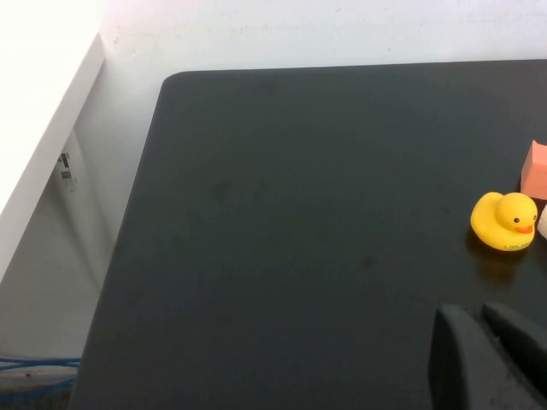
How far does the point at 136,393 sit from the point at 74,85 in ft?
1.265

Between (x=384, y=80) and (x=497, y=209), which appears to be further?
(x=384, y=80)

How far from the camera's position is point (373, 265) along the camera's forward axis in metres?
0.422

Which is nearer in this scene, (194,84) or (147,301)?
(147,301)

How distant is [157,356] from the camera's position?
360 mm

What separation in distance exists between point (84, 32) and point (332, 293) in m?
0.481

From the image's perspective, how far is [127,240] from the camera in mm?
447

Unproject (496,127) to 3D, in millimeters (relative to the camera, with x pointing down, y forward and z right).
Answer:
(-90, 576, 242)

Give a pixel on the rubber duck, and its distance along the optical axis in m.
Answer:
(504, 221), 0.421 m

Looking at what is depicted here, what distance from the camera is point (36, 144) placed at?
49.4cm

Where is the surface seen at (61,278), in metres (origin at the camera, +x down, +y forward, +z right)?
(0.124, 0.936, -0.383)

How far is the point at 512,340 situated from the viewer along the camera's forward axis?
0.322ft

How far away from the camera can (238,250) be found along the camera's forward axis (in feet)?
1.430

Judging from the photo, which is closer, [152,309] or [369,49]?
[152,309]

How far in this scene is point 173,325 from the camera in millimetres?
379

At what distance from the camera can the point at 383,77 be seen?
67.1 cm

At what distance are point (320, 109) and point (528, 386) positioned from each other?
0.551m

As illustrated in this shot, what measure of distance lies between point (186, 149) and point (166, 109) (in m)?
0.091
